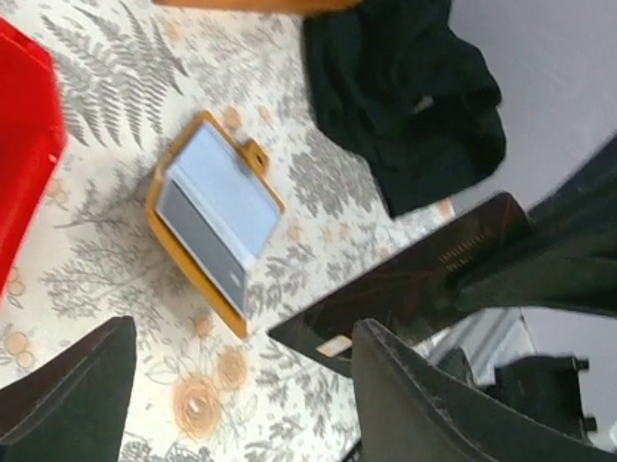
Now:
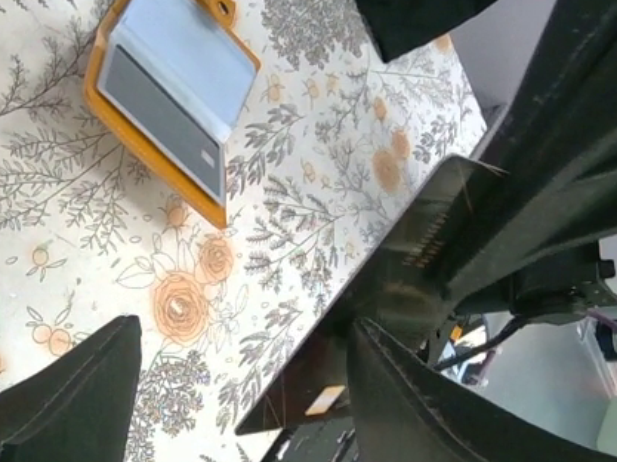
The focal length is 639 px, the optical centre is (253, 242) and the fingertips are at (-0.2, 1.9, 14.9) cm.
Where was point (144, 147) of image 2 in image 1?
[186, 262]
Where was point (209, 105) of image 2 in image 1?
[239, 237]
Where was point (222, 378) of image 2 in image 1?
out of view
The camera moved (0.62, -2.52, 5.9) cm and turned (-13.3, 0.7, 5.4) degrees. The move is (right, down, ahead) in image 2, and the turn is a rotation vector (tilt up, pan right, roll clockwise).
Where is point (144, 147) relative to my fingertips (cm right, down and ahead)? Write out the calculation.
Match in image 1: (186, 262)
Lens distortion: small
Without the rotation = (186, 262) rotated by (13.3, -0.7, -5.4) degrees = (172, 119)
Shift in x = 172 - 144 = 28 px
Pixels from centre = 172 - 253 = -81 px
Depth = (focal length * move right - pixels from centre * move ahead) / shift = (639 * 0.62 - (-81) * 5.9) / 28 = (396.18 - (-477.9)) / 28 = 874.08 / 28 = 31.2 cm
Right of the camera = (x - centre x) * depth / focal length = (144 - 253) * 31.2 / 639 = -5.3 cm
Down from the camera = (y - centre y) * depth / focal length = (147 - 242) * 31.2 / 639 = -4.6 cm
Offset = (right, down, depth) - fingertips = (-5.3, -4.6, 31.2) - (-0.2, 1.9, 14.9) = (-5.1, -6.5, 16.3) cm
Would closing now pinch that exact spot? no
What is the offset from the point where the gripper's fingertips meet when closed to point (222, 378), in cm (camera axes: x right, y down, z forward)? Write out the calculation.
Match in image 1: out of view, so can't triangulate
Estimated depth: about 37.3 cm
Right of the camera = (x - centre x) * depth / focal length = (222 - 253) * 37.3 / 639 = -1.8 cm
Down from the camera = (y - centre y) * depth / focal length = (378 - 242) * 37.3 / 639 = 7.9 cm
Offset = (right, down, depth) - fingertips = (-1.8, 7.9, 37.3) - (-0.2, 1.9, 14.9) = (-1.6, 6.0, 22.4) cm
Would closing now pinch that exact spot? no
